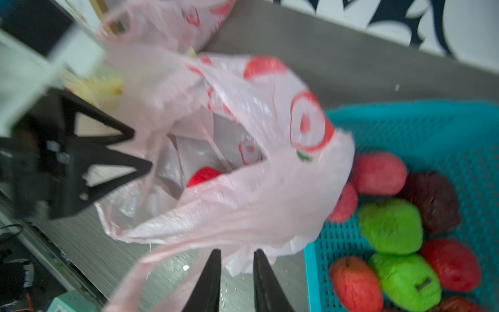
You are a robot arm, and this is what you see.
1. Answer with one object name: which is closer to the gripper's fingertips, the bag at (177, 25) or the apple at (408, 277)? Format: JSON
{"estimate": "apple"}
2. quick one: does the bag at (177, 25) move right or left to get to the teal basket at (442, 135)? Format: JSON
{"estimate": "right"}
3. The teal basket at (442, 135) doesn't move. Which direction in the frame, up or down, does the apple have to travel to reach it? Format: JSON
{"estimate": "up"}
